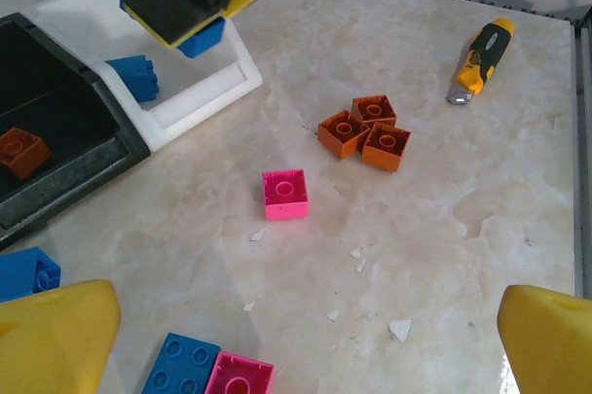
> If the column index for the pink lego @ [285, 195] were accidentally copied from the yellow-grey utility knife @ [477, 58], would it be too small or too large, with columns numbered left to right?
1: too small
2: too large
2
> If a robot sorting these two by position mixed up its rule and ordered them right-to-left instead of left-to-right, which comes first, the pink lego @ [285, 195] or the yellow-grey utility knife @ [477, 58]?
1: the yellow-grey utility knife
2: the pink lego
1
